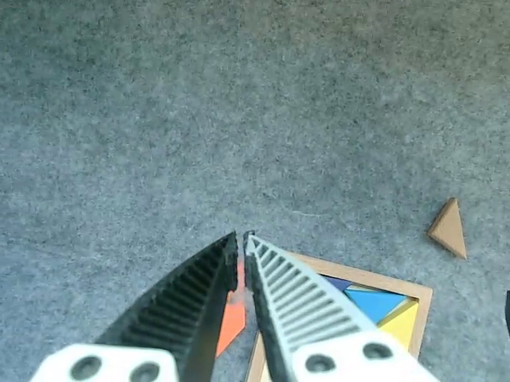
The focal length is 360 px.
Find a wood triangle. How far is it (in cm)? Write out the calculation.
Pixel: (449, 229)
Endpoints: (427, 233), (462, 227)
Span in the image = sqrt((462 - 427)**2 + (233 - 227)**2) = 36 px
Actual span ~ 2.7 cm
Distance = focal length * actual span / span in the image = 360 * 2.7 / 36 = 27.0 cm
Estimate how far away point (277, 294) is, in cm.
9.9
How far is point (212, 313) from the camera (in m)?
0.10
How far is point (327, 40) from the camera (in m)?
0.28
